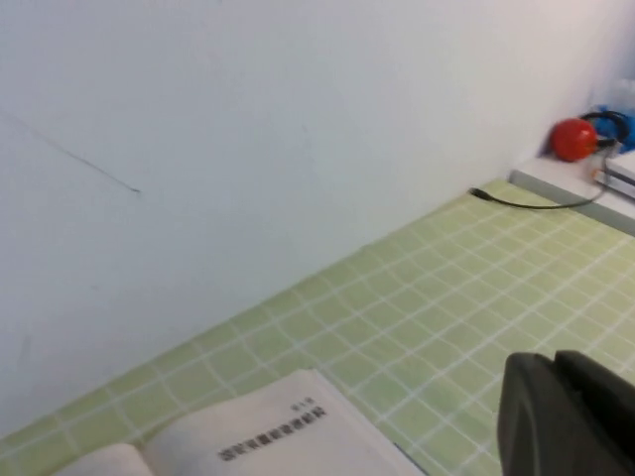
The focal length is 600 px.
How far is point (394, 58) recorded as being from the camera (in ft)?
2.230

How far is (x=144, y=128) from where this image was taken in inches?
19.43

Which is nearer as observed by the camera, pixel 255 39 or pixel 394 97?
pixel 255 39

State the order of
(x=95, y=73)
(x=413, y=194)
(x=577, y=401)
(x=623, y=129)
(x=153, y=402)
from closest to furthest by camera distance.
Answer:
(x=577, y=401), (x=95, y=73), (x=153, y=402), (x=413, y=194), (x=623, y=129)

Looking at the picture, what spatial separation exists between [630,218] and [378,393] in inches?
23.91

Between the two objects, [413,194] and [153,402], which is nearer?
[153,402]

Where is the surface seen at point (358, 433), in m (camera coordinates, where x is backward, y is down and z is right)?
(-0.573, 0.179, 0.043)

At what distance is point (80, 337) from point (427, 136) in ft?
1.649

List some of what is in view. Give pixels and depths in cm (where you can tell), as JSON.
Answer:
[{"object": "white ledge", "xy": [567, 178], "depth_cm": 108.9}, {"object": "black cable", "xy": [536, 207]}]

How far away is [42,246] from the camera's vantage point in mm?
477

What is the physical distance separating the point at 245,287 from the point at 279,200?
10.9 cm

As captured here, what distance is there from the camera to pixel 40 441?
52.5 cm

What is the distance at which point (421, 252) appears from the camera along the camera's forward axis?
907 mm

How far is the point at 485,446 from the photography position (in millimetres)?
588

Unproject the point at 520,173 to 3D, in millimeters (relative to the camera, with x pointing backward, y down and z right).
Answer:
(-1101, -134, 377)

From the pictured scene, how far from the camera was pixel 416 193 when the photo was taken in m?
0.859

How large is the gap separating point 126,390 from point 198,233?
0.170 meters

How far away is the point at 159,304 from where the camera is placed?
0.600 m
